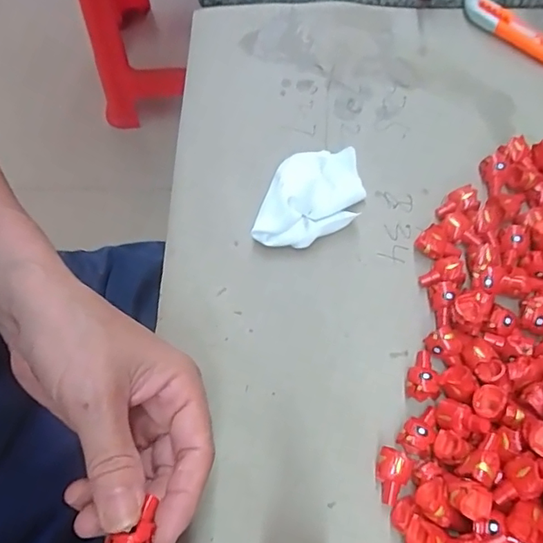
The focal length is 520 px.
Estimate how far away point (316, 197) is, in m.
0.302
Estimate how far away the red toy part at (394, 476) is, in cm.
25.3
